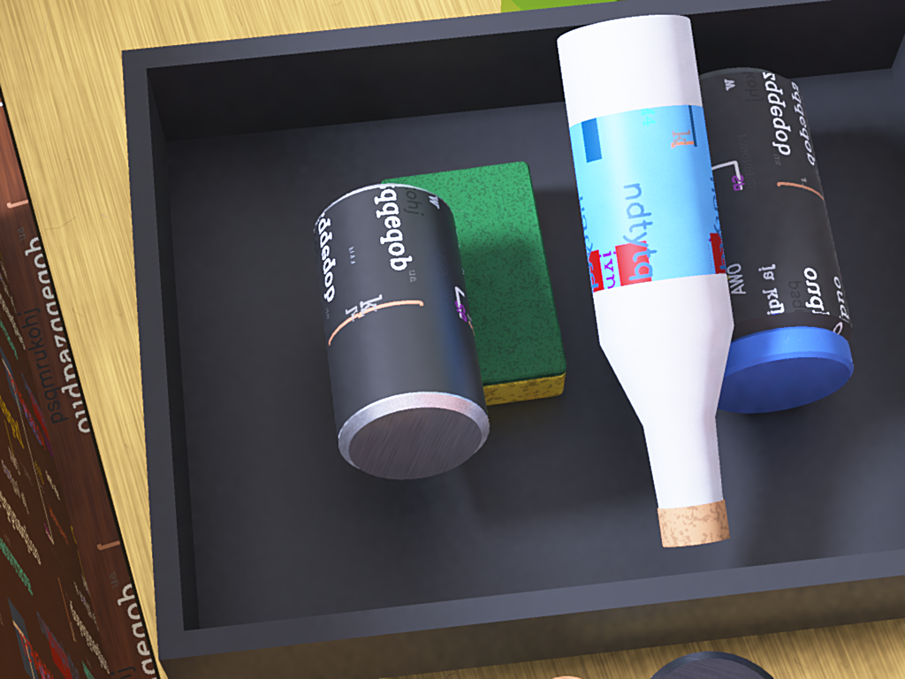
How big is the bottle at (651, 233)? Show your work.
Real size ≈ 23.1 cm
Edges: (621, 18), (696, 544)
Size in pixels = √((696 - 621)² + (544 - 18)²) = 531 px
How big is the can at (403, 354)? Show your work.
Real size ≈ 13.3 cm
Edges: (383, 184), (418, 477)
Size in pixels = √((418 - 383)² + (477 - 184)²) = 295 px
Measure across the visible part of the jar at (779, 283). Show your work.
Real size ≈ 16.1 cm
Edges: (767, 70), (787, 408)
Size in pixels = √((787 - 767)² + (408 - 70)²) = 339 px
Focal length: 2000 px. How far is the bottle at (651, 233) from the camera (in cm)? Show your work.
Depth = focal length × real size / size in pixels = 2000 × 23.1 / 531 = 87.0 cm
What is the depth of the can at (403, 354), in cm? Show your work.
Depth = focal length × real size / size in pixels = 2000 × 13.3 / 295 = 90.2 cm
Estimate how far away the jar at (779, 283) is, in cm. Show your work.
Depth = focal length × real size / size in pixels = 2000 × 16.1 / 339 = 95.0 cm
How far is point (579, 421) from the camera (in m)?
0.961
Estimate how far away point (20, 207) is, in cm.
202.8
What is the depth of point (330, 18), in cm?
105.5
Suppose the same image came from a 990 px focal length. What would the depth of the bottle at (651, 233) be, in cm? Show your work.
Depth = focal length × real size / size in pixels = 990 × 23.1 / 531 = 43.1 cm
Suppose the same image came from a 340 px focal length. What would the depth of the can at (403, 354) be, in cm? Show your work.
Depth = focal length × real size / size in pixels = 340 × 13.3 / 295 = 15.3 cm
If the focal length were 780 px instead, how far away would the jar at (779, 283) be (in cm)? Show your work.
Depth = focal length × real size / size in pixels = 780 × 16.1 / 339 = 37.0 cm
